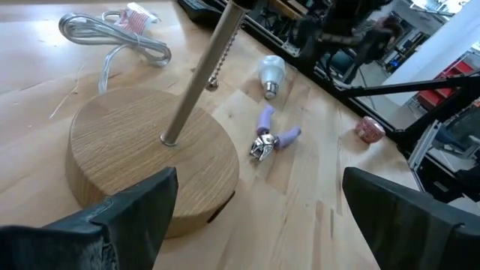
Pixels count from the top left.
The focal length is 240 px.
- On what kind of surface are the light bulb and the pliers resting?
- A light wooden tabletop
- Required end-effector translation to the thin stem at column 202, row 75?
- left 3.7 centimetres, up 3.8 centimetres, forward 7.6 centimetres
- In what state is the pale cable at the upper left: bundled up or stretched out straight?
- Bundled up
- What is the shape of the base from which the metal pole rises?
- The base is a thick, round disc.
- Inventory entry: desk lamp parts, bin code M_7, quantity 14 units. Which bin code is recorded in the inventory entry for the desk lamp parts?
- The recorded bin code is M_7.
